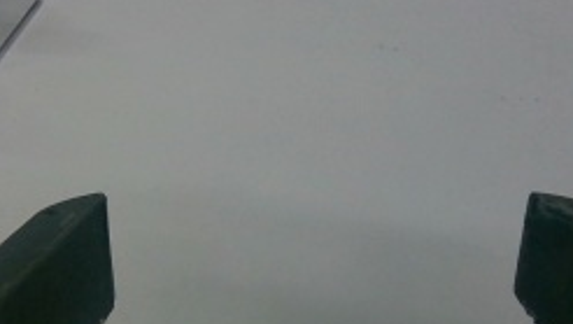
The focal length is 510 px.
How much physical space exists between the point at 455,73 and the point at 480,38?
2.4 centimetres

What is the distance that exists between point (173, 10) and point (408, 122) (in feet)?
0.407

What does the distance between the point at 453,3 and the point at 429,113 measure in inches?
2.64

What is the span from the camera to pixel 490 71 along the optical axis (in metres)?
0.204

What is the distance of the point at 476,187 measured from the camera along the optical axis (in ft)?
0.564

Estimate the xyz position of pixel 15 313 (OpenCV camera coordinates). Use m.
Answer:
(-0.035, 0.020, 0.063)

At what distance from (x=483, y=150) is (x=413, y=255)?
0.164ft

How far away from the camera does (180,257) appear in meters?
0.161

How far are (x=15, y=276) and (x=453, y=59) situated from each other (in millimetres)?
186

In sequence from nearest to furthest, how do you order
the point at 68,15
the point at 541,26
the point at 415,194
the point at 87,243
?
the point at 87,243, the point at 415,194, the point at 541,26, the point at 68,15

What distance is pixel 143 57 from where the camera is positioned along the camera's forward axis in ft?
0.726

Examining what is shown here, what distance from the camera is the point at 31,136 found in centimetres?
19.8

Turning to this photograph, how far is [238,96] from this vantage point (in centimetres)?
20.4

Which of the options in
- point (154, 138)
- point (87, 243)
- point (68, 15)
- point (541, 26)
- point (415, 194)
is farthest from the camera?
point (68, 15)

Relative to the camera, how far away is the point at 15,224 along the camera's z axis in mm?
173

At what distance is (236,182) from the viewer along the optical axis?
0.178m

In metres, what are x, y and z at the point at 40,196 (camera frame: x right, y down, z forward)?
(-0.089, 0.013, 0.179)

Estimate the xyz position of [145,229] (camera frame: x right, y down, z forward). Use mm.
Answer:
(-48, 23, 169)

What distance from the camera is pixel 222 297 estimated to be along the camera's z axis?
0.153 meters

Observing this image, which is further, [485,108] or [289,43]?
[289,43]

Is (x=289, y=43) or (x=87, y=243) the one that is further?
(x=289, y=43)

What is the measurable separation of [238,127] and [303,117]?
0.025 meters

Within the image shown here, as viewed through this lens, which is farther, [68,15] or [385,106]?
[68,15]
